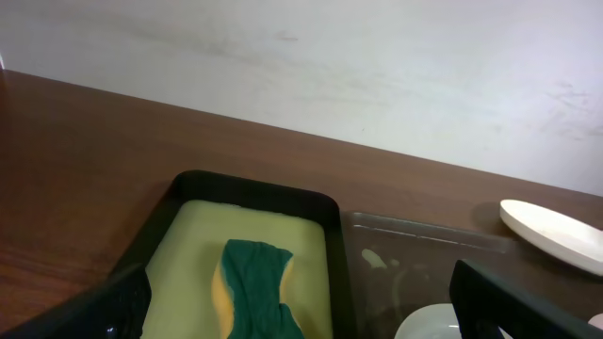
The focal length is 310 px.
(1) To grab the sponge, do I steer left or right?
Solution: left
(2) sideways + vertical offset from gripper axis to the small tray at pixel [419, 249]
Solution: right: 150 mm; down: 190 mm
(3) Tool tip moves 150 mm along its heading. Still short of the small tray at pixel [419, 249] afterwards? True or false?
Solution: true
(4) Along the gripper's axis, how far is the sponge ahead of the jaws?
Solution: 132 mm
